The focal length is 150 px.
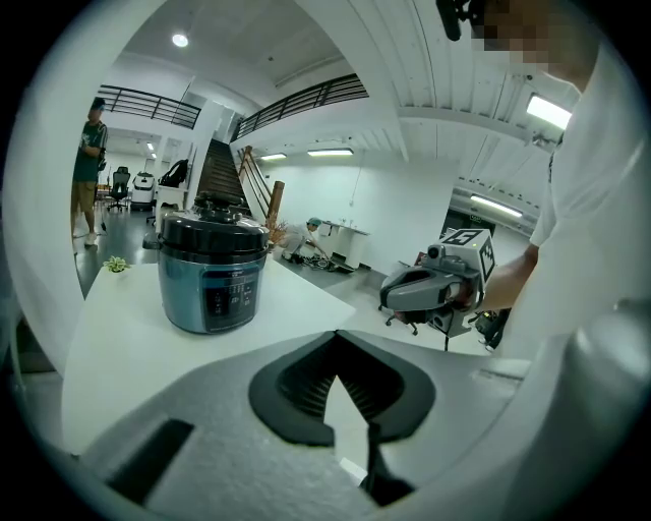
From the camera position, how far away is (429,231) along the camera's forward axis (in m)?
2.571

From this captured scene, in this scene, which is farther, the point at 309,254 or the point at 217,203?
the point at 309,254

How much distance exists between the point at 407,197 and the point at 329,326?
121.16 inches

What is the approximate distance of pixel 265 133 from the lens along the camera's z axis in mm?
3248

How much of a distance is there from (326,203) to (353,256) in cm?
165.6

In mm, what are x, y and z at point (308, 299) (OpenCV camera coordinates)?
(-82, 160, 566)

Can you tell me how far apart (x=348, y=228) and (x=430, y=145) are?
2.192 m

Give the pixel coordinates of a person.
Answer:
(91, 169)

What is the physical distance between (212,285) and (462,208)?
5267mm

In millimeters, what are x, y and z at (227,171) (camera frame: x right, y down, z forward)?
(-2883, -2414, 3494)

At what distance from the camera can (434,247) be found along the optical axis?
22.3cm

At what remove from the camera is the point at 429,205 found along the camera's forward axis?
2.530 metres

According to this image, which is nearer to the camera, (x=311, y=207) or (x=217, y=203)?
(x=217, y=203)

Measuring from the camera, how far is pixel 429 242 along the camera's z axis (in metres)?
2.584

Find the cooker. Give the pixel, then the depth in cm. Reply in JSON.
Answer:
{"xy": [214, 273], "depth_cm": 22.0}

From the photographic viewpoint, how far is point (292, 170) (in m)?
4.309

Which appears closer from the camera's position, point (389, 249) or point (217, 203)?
point (217, 203)

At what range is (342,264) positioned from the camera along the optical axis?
2.974 metres

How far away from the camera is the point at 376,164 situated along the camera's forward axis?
299.9cm
